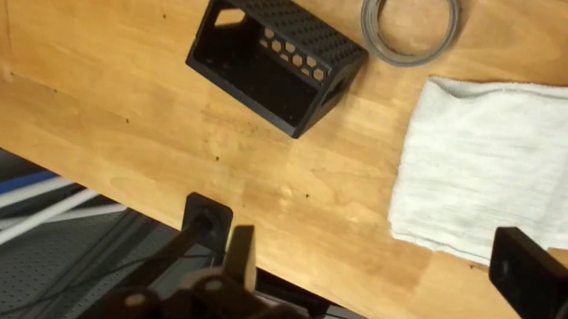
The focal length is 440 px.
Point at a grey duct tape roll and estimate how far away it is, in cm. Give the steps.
Position in the image: (400, 59)
Edges: (361, 16), (459, 16)
Span in the image = 459 − 361 = 98 px
Actual span ≈ 9.6 cm
Distance = focal length × actual span / span in the image = 440 × 9.6 / 98 = 43.1 cm
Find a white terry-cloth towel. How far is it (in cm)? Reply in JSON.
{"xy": [515, 151], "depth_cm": 47.3}
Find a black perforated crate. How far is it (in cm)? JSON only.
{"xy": [269, 52], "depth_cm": 50.0}
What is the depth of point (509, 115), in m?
0.462
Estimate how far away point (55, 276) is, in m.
1.173
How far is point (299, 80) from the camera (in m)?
0.491
